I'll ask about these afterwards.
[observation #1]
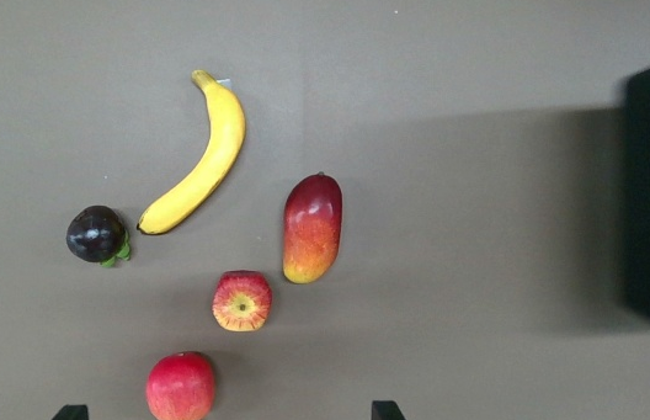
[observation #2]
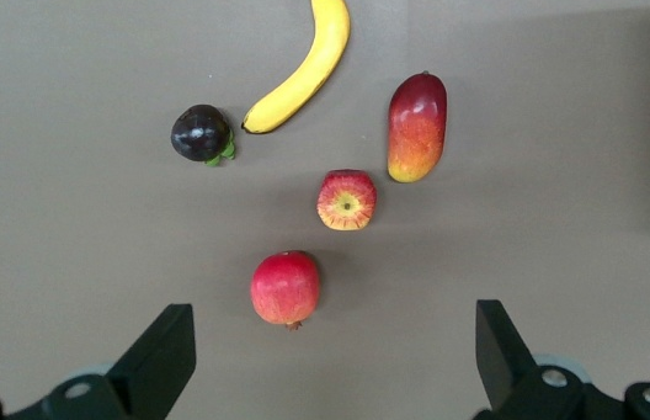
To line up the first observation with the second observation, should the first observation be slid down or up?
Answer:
up
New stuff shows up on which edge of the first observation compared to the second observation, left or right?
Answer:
right
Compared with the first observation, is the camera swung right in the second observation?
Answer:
no
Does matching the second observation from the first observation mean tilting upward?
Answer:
no
